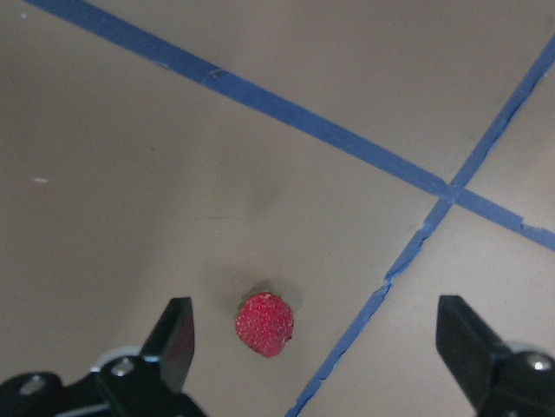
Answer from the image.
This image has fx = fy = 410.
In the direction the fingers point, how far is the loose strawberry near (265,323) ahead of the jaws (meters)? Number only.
0.044
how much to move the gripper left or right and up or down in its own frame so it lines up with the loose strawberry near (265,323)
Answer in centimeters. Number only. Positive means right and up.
-2.2, -3.1
